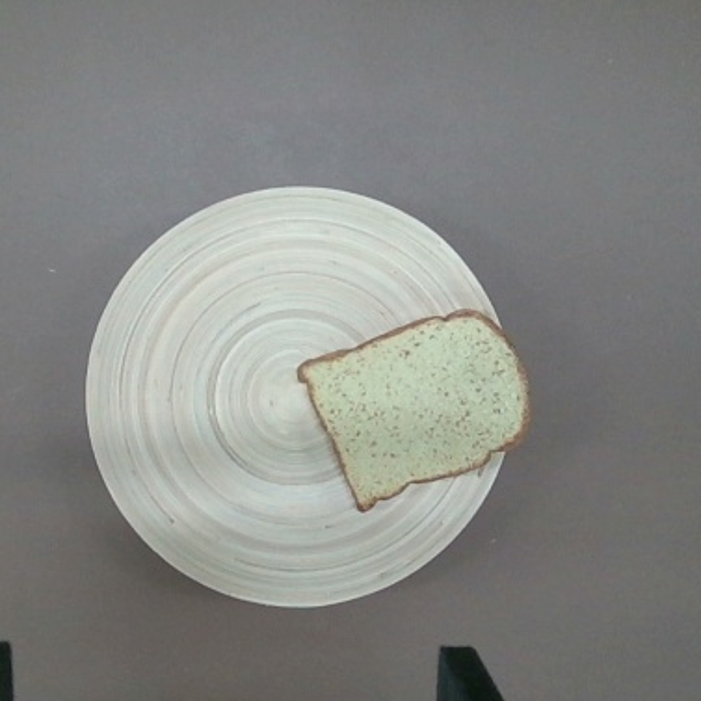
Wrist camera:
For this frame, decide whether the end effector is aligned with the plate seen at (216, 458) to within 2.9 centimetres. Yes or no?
no
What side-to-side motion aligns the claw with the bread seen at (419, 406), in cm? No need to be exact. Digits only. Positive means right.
+11
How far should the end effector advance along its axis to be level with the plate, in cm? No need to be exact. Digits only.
37
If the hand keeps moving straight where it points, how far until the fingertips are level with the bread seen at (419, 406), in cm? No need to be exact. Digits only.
34
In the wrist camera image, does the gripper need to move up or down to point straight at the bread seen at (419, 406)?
up
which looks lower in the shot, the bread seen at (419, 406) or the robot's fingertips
the robot's fingertips
